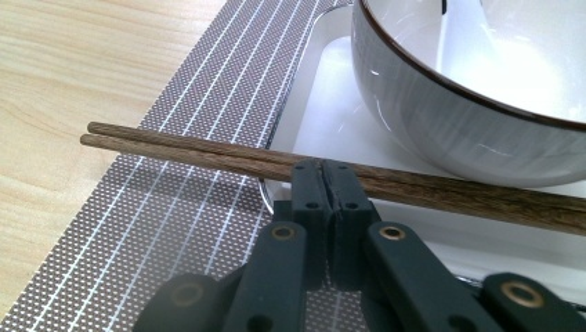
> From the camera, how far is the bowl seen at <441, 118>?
approximately 8.3 cm
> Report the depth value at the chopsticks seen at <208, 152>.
approximately 10.8 cm
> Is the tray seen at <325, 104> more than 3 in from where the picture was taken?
yes
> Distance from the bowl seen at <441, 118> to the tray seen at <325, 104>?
approximately 8.0 cm
